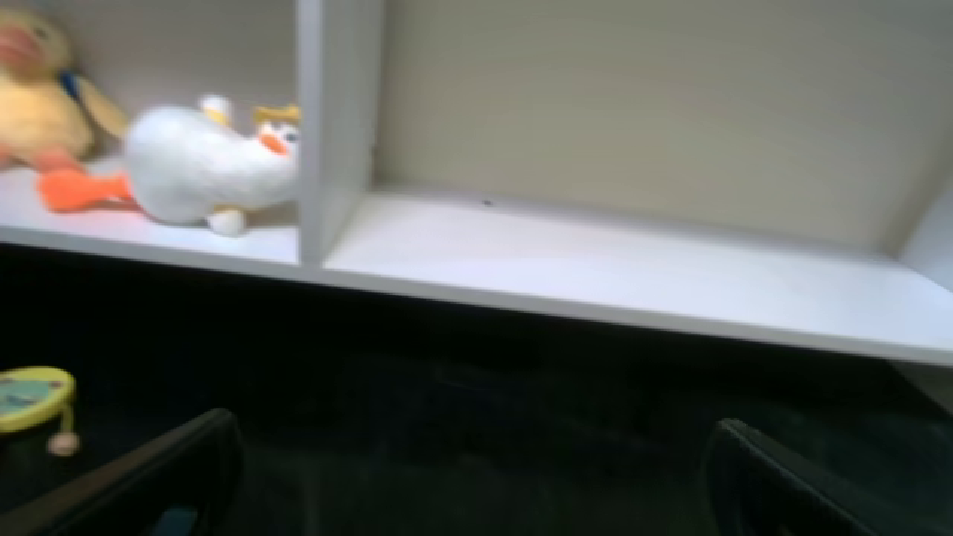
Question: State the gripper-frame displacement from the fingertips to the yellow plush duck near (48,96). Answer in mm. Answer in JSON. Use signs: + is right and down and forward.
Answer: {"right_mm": -322, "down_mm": -19, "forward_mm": 300}

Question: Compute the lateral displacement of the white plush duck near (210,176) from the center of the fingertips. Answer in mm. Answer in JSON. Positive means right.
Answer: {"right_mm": -170}

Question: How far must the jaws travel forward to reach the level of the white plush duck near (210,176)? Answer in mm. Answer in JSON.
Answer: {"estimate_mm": 222}

